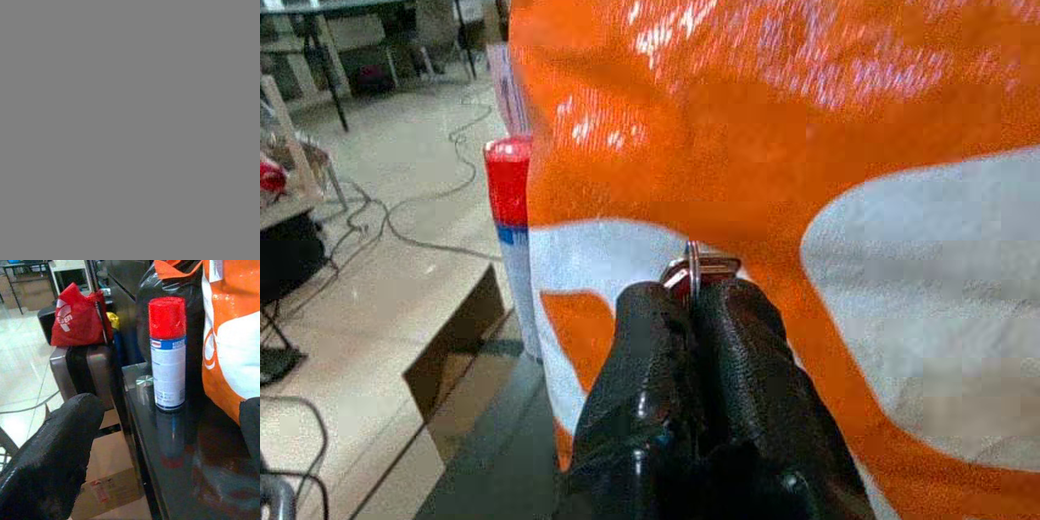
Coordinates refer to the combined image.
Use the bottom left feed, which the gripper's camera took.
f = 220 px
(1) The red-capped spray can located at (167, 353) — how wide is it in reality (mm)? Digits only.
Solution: 58
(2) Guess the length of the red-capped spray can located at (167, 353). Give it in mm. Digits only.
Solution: 202
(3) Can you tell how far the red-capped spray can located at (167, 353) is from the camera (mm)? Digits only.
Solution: 353
